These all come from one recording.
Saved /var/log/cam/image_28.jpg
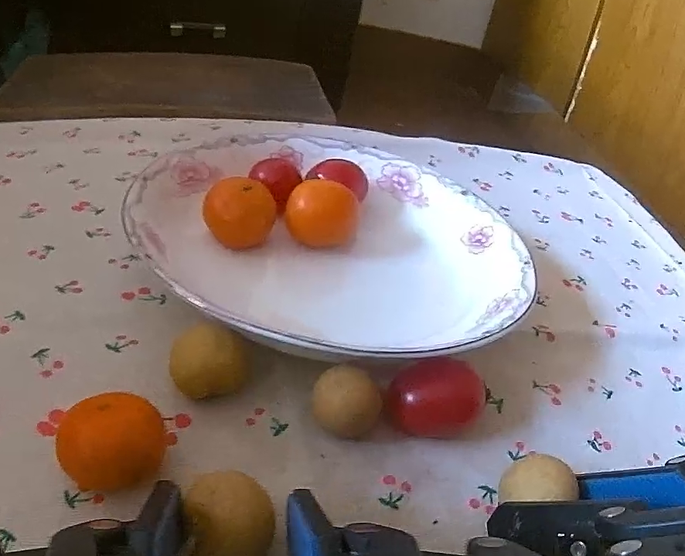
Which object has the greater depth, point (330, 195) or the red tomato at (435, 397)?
point (330, 195)
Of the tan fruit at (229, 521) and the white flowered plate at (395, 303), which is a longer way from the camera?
white flowered plate
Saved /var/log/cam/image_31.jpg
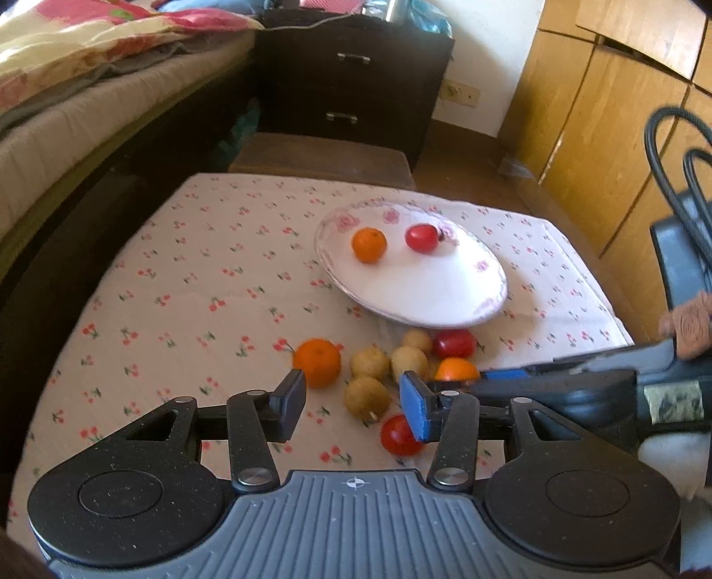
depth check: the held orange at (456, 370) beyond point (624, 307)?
nope
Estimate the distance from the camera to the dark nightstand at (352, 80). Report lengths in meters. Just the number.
0.823
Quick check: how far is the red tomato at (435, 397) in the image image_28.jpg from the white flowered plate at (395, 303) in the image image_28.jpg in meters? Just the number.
0.071
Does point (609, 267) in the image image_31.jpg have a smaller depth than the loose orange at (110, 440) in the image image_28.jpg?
nope
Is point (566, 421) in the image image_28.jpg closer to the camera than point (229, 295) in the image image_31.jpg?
yep
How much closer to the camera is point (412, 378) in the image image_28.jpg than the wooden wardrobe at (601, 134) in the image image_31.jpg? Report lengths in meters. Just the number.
0.496
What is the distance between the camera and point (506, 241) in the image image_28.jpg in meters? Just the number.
0.278
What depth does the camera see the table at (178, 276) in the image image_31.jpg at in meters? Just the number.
0.264
